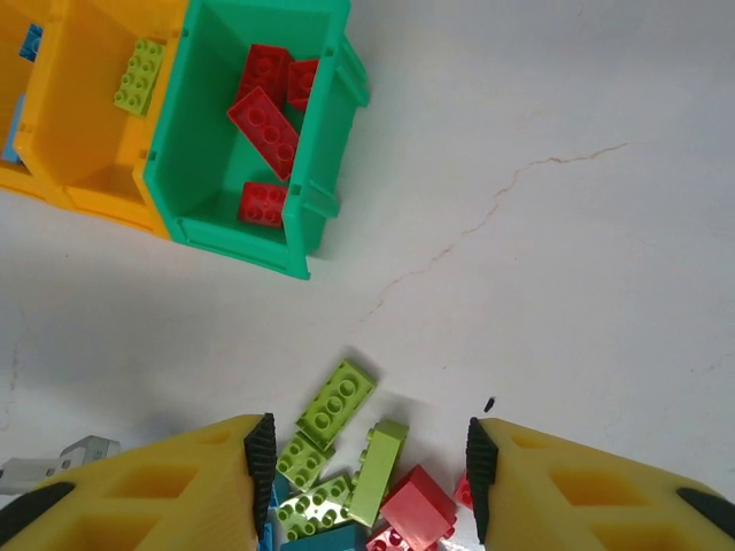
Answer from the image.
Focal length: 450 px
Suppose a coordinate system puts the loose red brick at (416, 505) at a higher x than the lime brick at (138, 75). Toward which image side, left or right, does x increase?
right
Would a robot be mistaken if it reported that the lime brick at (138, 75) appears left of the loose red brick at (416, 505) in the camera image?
no
